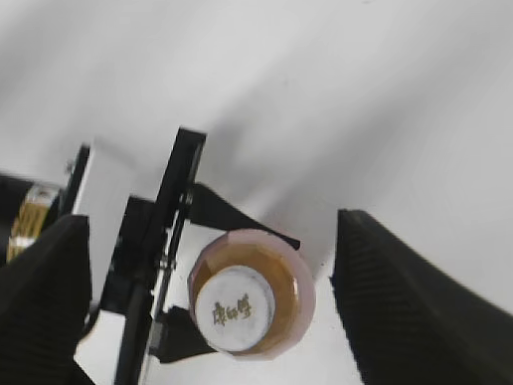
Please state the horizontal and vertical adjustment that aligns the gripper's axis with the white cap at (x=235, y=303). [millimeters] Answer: Go 8 millimeters right and 57 millimeters down.
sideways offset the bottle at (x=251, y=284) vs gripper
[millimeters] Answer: 14 millimeters right.
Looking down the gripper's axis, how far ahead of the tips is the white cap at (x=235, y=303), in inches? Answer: That'd be 1.7 inches.
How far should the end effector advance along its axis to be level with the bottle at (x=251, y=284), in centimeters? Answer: 4.7 centimeters or so.
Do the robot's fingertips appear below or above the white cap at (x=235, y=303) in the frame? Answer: The robot's fingertips appear above the white cap at (x=235, y=303) in the frame.
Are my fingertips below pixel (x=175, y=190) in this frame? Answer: Yes.
